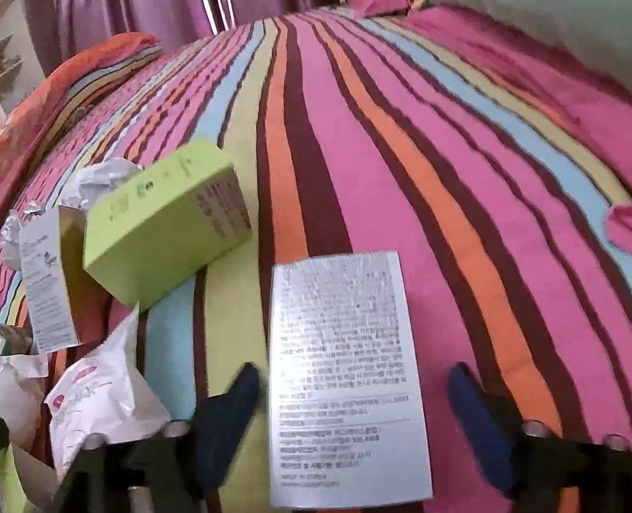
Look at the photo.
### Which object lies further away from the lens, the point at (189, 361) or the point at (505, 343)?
point at (189, 361)

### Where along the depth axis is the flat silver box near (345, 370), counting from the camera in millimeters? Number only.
89

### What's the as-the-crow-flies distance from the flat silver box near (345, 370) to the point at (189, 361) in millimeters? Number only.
85

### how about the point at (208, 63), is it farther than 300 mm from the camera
Yes.

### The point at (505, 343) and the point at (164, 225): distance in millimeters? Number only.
163

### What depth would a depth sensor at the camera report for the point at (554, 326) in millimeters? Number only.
106

